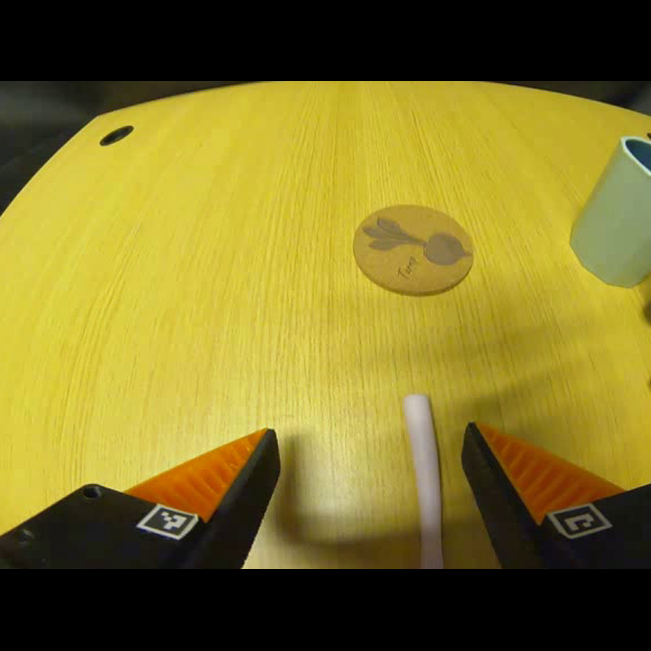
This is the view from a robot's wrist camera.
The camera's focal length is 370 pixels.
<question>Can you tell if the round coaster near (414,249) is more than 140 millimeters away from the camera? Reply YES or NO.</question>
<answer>YES</answer>
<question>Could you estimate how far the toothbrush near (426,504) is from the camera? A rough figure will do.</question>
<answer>145 millimeters, roughly.</answer>
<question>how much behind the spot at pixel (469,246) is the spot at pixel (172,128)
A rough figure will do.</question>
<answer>Around 139 millimeters deeper.</answer>
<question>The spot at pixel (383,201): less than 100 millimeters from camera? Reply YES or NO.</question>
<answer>NO</answer>
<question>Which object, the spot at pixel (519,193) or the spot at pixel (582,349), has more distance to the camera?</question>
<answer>The spot at pixel (519,193) is further away.</answer>
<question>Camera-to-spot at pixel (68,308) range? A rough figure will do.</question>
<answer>The spot at pixel (68,308) sits about 223 millimeters away.</answer>
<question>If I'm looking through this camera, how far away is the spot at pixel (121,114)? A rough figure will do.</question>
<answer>Somewhere near 410 millimeters.</answer>
